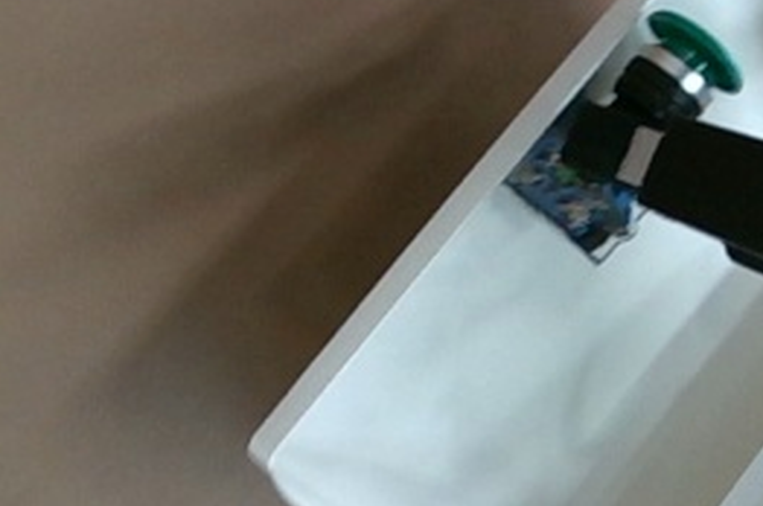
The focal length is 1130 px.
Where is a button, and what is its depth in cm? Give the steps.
Pixel: (685, 50)
Edge pixels: (653, 13), (741, 85)
Apparent span = √((741 - 653)² + (85 - 13)²) = 114 px
Real span ≈ 3.8 cm
Distance from the camera = focal length × real span / apparent span = 1130 × 3.8 / 114 = 37.7 cm
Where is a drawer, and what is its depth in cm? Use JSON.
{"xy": [540, 426], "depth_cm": 45.3}
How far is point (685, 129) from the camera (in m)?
0.339
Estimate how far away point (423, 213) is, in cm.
46.0
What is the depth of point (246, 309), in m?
0.419
